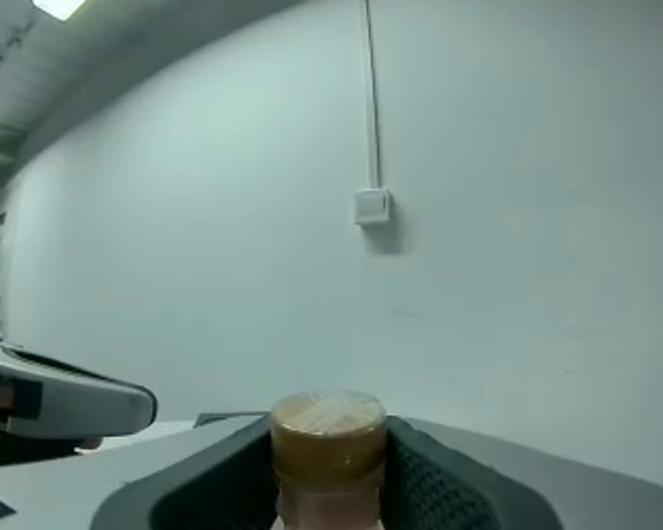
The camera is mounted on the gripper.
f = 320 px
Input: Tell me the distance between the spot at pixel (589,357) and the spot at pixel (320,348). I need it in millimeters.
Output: 676mm
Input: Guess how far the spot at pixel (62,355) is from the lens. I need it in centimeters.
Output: 157cm
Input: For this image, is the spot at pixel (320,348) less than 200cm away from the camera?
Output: yes
